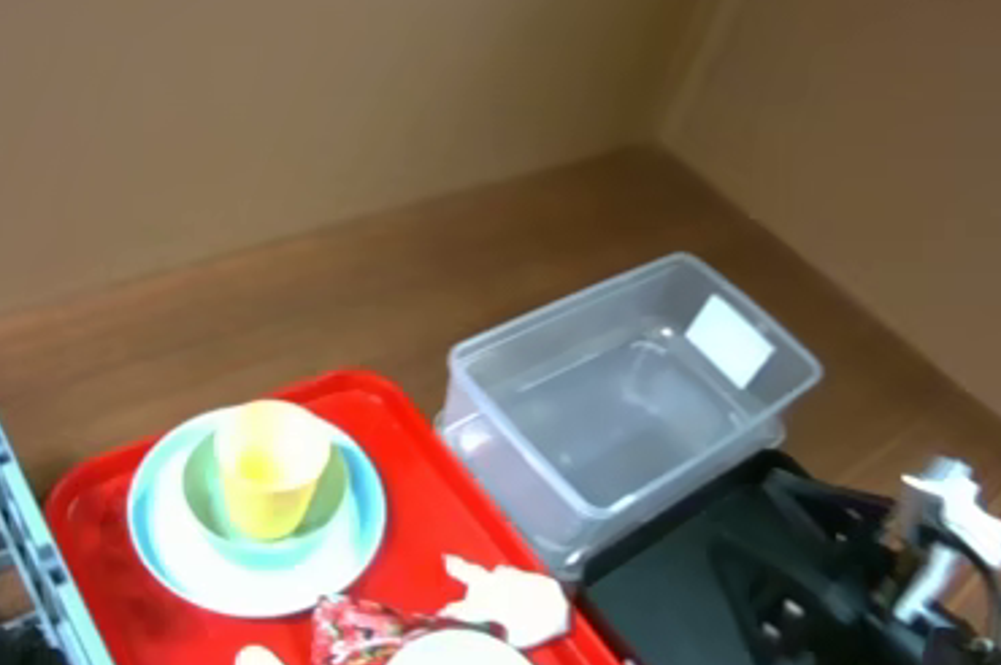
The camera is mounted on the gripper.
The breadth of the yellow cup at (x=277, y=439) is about 7.5 cm.
